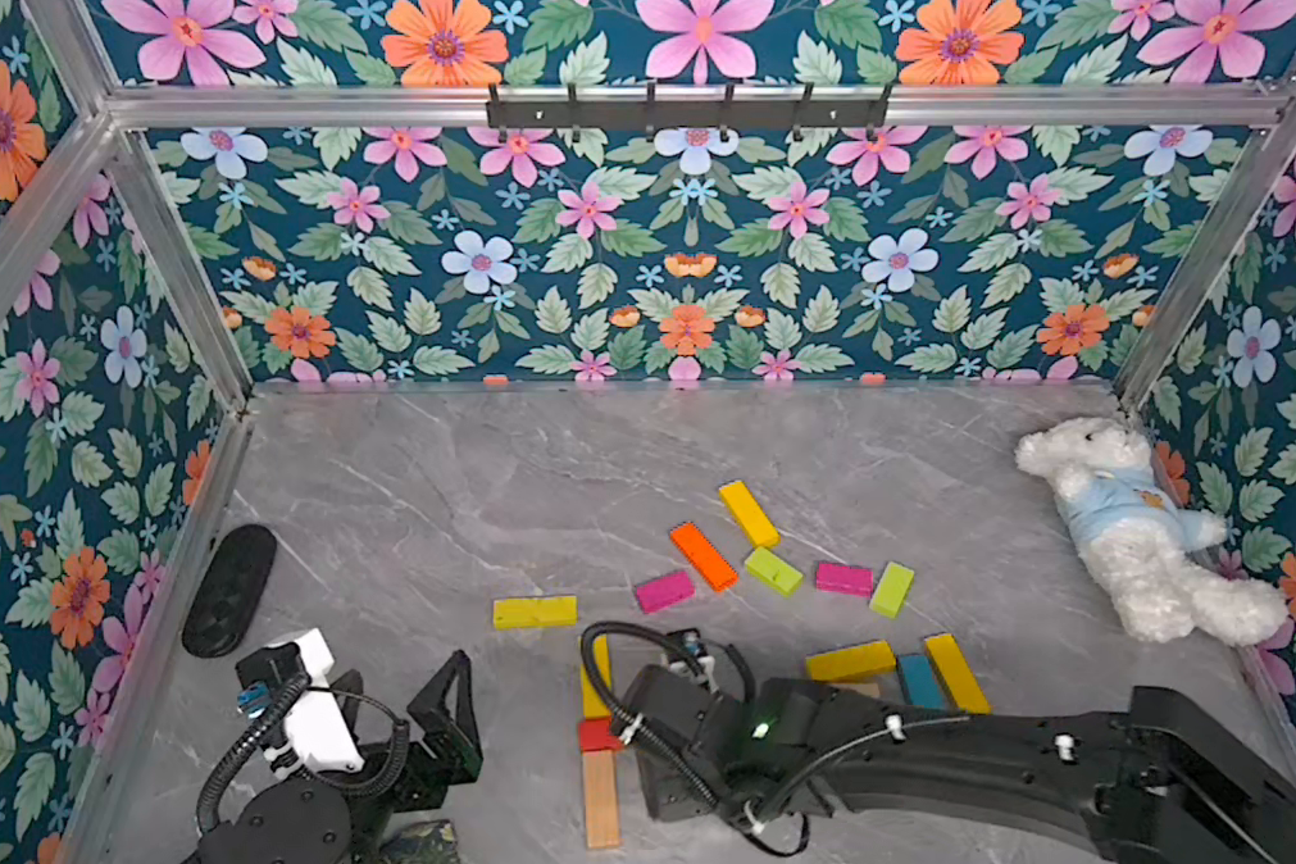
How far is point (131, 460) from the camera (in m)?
1.049
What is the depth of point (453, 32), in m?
0.907
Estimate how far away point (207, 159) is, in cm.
101.1
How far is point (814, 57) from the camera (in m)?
0.927
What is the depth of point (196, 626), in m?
0.976
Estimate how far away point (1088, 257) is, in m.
1.115
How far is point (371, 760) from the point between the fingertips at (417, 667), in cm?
10.7
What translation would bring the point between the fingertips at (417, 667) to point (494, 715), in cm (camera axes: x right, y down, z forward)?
1.7, 10.1, 25.2
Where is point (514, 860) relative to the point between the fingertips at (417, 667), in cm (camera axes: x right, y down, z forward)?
4.8, 21.3, 17.6
